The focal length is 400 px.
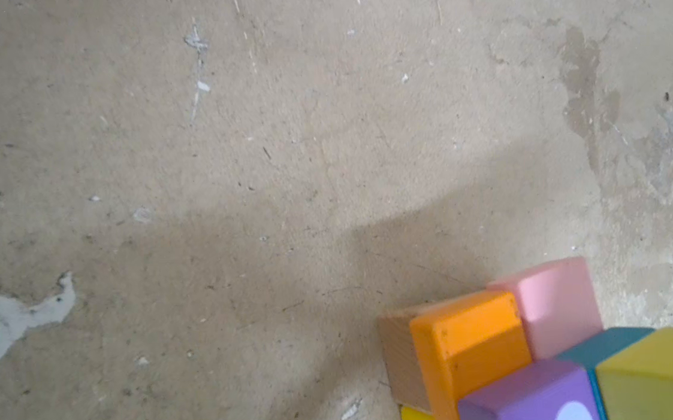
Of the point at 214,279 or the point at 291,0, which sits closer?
the point at 214,279

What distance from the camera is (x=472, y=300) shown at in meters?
0.11

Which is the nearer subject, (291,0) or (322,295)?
(322,295)

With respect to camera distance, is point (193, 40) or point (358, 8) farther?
point (358, 8)

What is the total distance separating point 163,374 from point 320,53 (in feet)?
0.38

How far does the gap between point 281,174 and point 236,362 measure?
2.35 inches

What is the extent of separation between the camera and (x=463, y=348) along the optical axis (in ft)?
0.32

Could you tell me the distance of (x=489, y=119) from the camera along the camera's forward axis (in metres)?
0.18

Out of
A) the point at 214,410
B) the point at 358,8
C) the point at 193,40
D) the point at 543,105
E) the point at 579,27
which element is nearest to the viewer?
the point at 214,410

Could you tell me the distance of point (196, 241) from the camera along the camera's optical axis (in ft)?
0.42

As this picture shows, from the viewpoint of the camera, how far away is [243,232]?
0.13 metres

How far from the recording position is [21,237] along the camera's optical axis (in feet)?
0.38

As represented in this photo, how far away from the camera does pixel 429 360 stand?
0.10 meters

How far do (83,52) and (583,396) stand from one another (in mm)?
165

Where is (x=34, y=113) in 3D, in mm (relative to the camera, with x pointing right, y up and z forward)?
(-84, 24, 125)

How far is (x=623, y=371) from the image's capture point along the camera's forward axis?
8.3 centimetres

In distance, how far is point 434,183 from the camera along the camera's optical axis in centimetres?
16.3

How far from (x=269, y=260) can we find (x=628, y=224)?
18.3 cm

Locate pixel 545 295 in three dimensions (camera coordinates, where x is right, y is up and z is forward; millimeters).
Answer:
(60, -23, 110)

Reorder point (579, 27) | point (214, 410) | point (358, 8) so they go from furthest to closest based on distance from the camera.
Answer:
point (579, 27) > point (358, 8) > point (214, 410)

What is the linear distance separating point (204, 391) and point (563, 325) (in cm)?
10.7

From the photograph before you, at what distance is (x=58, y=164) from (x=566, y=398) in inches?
5.77

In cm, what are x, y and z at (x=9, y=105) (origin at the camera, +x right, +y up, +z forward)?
(-8.9, 2.6, 12.3)
